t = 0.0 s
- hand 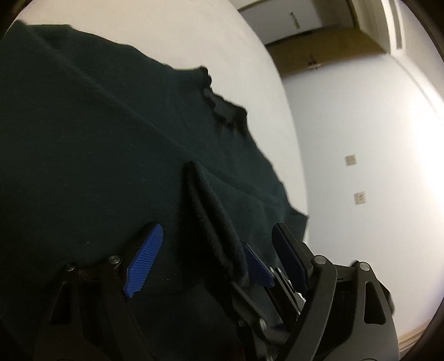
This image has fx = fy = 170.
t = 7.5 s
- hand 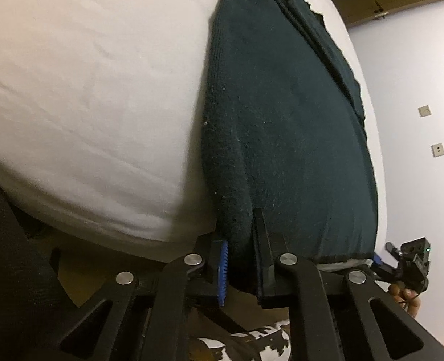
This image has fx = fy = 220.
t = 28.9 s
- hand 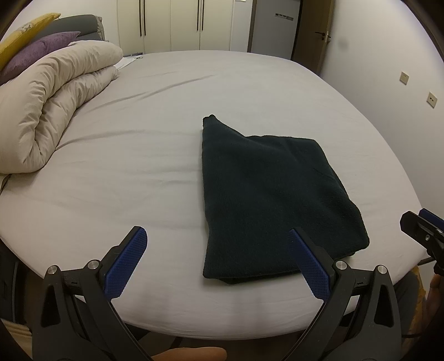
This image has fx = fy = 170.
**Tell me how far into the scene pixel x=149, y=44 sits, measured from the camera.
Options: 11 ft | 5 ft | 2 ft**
5 ft

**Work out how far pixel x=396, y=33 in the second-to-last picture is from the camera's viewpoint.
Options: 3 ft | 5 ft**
5 ft

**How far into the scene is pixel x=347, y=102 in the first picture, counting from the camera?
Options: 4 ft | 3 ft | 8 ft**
4 ft

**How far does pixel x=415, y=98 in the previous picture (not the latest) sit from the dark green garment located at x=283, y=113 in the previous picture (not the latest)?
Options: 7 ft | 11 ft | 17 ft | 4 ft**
7 ft

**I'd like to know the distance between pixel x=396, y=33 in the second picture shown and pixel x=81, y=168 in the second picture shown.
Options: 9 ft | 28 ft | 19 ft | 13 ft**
9 ft

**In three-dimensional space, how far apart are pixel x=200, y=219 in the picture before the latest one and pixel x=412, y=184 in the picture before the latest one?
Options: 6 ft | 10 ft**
6 ft

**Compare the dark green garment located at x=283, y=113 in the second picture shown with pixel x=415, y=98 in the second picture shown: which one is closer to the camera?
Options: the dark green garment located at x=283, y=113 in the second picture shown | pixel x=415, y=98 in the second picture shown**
the dark green garment located at x=283, y=113 in the second picture shown

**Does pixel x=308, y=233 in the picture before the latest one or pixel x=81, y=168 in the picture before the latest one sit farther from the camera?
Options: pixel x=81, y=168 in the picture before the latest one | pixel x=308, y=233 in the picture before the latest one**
pixel x=308, y=233 in the picture before the latest one

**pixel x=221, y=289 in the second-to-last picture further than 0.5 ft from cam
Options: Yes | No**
No

